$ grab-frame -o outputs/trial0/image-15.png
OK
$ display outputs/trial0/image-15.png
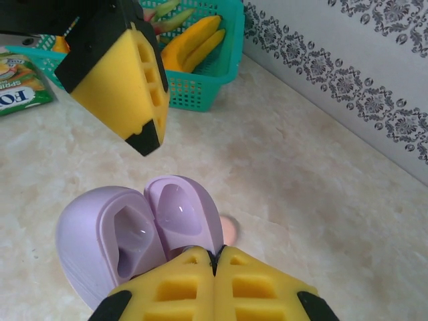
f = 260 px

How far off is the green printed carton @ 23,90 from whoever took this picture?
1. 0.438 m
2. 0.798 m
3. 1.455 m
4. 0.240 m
1
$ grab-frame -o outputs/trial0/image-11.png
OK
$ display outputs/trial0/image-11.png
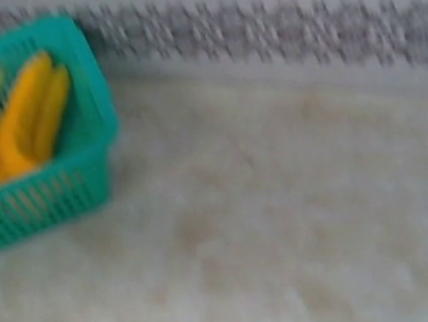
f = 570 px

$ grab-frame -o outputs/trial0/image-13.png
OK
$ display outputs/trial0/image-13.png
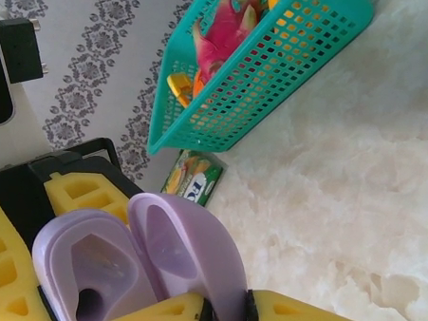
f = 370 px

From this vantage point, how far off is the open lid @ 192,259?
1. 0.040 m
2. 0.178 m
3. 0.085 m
3
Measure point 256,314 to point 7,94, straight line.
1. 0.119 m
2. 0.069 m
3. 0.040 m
1
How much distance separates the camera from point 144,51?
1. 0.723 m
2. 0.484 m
1
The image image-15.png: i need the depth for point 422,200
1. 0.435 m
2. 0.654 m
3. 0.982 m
1
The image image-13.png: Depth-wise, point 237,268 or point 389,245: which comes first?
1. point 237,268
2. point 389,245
1
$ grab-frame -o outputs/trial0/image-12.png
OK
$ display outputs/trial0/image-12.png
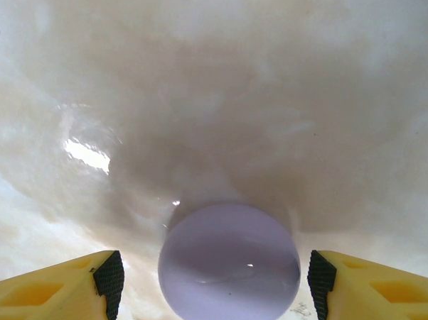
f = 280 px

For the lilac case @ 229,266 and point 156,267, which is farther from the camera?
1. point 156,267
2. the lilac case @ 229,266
1
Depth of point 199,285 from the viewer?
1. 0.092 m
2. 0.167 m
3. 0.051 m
1
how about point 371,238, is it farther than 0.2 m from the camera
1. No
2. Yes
1
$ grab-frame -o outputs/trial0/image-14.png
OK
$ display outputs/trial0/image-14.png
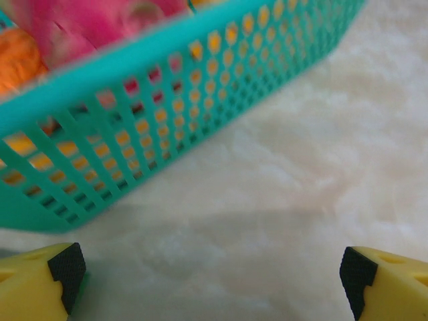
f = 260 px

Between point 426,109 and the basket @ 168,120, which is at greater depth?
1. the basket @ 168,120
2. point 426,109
2
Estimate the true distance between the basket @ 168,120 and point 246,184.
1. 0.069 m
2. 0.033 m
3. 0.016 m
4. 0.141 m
1
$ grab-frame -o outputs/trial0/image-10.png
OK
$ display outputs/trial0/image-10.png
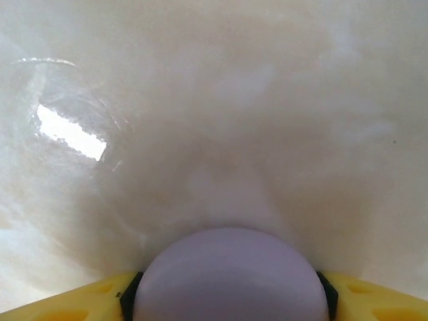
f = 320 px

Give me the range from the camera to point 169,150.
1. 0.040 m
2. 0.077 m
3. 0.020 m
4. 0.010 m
2
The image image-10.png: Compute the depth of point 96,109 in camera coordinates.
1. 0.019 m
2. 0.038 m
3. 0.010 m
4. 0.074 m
4
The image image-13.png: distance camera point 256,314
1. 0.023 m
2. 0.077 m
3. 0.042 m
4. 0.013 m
2
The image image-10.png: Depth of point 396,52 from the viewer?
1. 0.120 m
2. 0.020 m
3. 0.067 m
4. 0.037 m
3
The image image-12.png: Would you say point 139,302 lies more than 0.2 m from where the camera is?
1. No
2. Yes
1
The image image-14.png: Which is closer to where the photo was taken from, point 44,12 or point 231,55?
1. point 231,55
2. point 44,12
1
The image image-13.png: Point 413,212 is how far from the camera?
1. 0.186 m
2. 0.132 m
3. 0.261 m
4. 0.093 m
3
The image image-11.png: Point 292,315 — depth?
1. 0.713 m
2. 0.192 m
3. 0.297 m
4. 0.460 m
4
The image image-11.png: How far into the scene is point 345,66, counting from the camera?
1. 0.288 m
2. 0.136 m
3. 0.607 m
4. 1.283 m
3
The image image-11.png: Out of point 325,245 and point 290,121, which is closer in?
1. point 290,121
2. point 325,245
2
